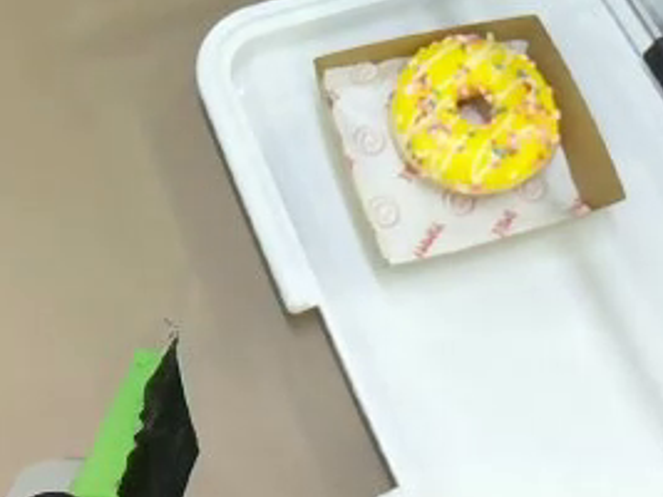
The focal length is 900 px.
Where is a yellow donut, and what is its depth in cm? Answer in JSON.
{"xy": [492, 155], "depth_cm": 48.3}
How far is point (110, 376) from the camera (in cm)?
42.5
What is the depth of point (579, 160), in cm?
50.3
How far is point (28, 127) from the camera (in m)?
0.484
